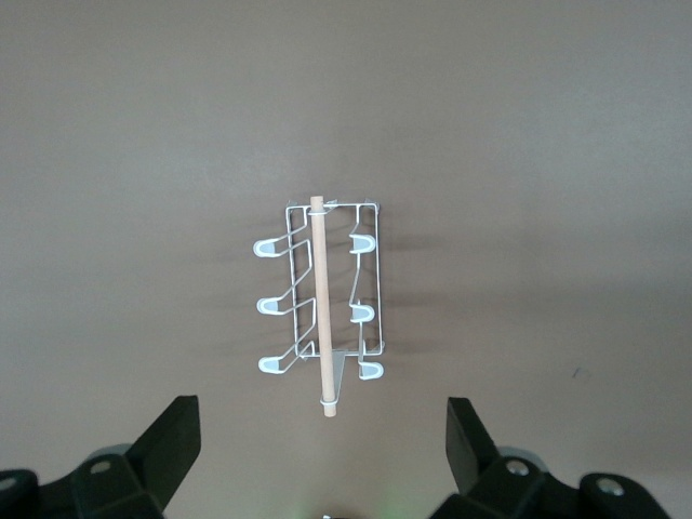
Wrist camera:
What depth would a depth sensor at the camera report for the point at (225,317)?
65.2 cm.

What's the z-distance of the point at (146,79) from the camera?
60.0 cm.

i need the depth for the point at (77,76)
60.5 cm.

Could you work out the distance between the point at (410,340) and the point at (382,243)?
15.4 cm.

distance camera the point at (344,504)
69.5 cm.

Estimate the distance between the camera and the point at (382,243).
62.0 cm.

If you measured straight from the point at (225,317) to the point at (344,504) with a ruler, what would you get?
37.0 cm.

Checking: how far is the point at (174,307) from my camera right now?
65.4 cm.

